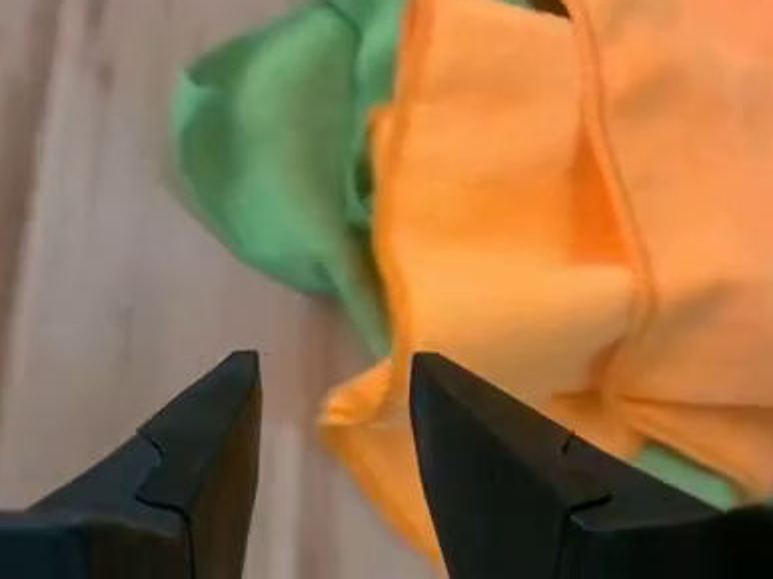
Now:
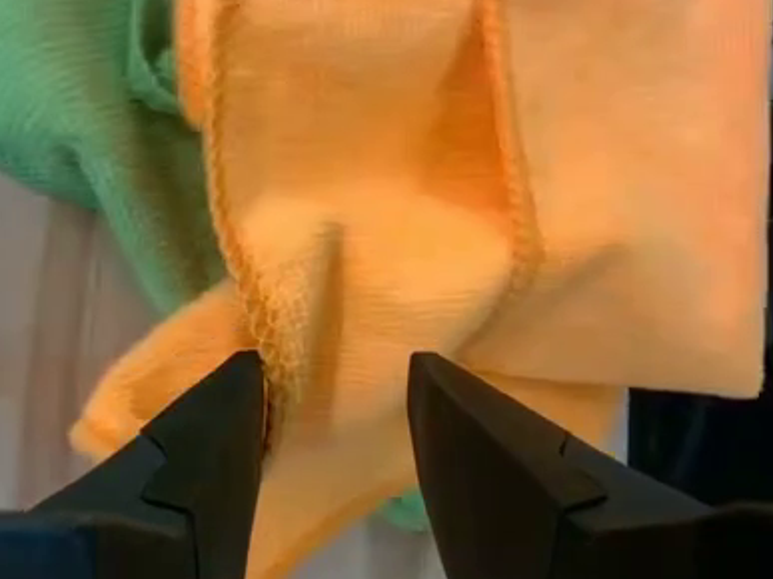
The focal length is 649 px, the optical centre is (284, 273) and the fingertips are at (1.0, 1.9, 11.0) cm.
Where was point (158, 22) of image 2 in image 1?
[365, 176]
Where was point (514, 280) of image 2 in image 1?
[635, 313]
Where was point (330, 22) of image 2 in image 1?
[469, 151]
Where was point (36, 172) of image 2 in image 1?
[305, 281]
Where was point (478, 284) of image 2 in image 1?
[600, 317]
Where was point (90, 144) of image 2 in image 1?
[331, 259]
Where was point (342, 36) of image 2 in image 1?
[480, 159]
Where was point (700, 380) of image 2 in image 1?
out of view
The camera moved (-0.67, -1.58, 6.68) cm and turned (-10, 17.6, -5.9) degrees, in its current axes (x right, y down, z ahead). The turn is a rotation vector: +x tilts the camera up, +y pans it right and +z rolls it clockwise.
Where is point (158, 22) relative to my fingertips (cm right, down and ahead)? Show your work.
Match in image 1: (365, 176)
Lens distortion: small
Without the rotation = (365, 176) rotated by (10, -17.6, 5.9) degrees = (179, 53)
Disparity in y = 53 - 22 = 31 px
Pixels from centre = 53 - 273 = -220 px
Depth = (focal length · move down - pixels from centre · move ahead) / disparity = (649 · (-1.58) - (-220) · 6.68) / 31 = (-1025.42 - (-1469.6)) / 31 = 444.18 / 31 = 14.3 cm
Right of the camera = (x - centre x) · depth / focal length = (158 - 284) · 14.3 / 649 = -2.8 cm
Down from the camera = (y - centre y) · depth / focal length = (22 - 273) · 14.3 / 649 = -5.5 cm
Offset = (right, down, depth) - fingertips = (-2.8, -5.5, 14.3) - (1.0, 1.9, 11.0) = (-3.8, -7.4, 3.3) cm
Would closing now pinch that exact spot? no
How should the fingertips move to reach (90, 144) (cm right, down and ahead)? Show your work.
Match in image 1: (331, 259)
Lens distortion: small
Without the rotation = (331, 259) rotated by (10, -17.6, 5.9) degrees = (135, 136)
Disparity in x = 135 - 90 = 45 px
Pixels from centre = 135 - 284 = -149 px
Depth = (focal length · move right - pixels from centre · move ahead) / disparity = (649 · (-0.67) - (-149) · 6.68) / 45 = (-434.83 - (-995.32)) / 45 = 560.49 / 45 = 12.5 cm
Right of the camera = (x - centre x) · depth / focal length = (90 - 284) · 12.5 / 649 = -3.7 cm
Down from the camera = (y - centre y) · depth / focal length = (144 - 273) · 12.5 / 649 = -2.5 cm
Offset = (right, down, depth) - fingertips = (-3.7, -2.5, 12.5) - (1.0, 1.9, 11.0) = (-4.7, -4.4, 1.5) cm
Would closing now pinch that exact spot? no
